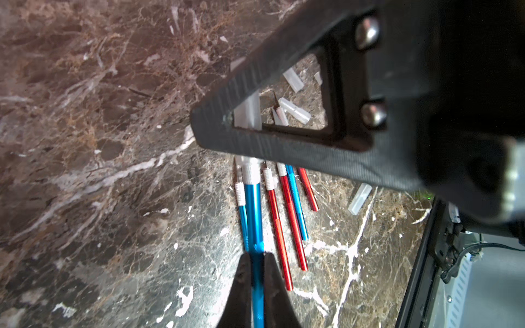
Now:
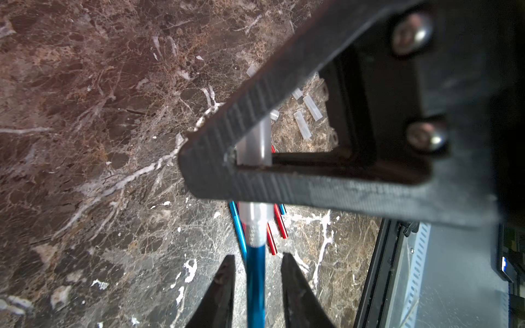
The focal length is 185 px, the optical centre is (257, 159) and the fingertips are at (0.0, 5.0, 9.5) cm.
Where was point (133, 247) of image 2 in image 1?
[114, 264]
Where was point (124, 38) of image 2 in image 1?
[136, 3]
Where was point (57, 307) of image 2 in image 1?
out of view
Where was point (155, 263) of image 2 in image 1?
[141, 287]
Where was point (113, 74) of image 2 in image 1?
[117, 44]
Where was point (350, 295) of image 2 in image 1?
out of view
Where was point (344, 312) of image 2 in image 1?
out of view
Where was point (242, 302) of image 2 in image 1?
out of view
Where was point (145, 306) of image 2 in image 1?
out of view
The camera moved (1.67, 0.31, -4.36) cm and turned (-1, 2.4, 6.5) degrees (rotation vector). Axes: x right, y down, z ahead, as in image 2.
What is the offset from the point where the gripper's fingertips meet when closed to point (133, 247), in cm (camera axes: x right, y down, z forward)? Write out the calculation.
In image 1: (114, 264)
Lens distortion: small
Without the rotation = (114, 264) rotated by (1, -2.4, -6.5) degrees = (116, 279)
Parallax in y = 279 - 247 = 32 px
Pixels from centre = 279 - 159 = 120 px
Depth = (focal length · move down - pixels from centre · move ahead) / parallax = (185 · 0.31 - 120 · (-4.36)) / 32 = (57.35 - (-523.2)) / 32 = 580.55 / 32 = 18.1 cm
Right of the camera ≈ -12.2 cm
Down from the camera ≈ 8.2 cm
From the fingertips = (right, down, depth) - fingertips = (-12.2, 8.2, 18.1) - (0.0, 5.0, 9.5) = (-12.2, 3.2, 8.6) cm
Between the fingers? no
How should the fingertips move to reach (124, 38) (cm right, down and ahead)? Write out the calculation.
In image 1: (136, 3)
Lens distortion: small
Without the rotation = (136, 3) rotated by (1, -2.4, -6.5) degrees = (105, 8)
Parallax in y = 8 - 38 = -30 px
Pixels from centre = 8 - 159 = -151 px
Depth = (focal length · move down - pixels from centre · move ahead) / parallax = (185 · 0.31 - (-151) · (-4.36)) / (-30) = (57.35 - 658.36) / (-30) = -601.01 / (-30) = 20.0 cm
Right of the camera ≈ -14.5 cm
Down from the camera ≈ -12.4 cm
From the fingertips = (right, down, depth) - fingertips = (-14.5, -12.4, 20.0) - (0.0, 5.0, 9.5) = (-14.5, -17.4, 10.5) cm
Between the fingers? no
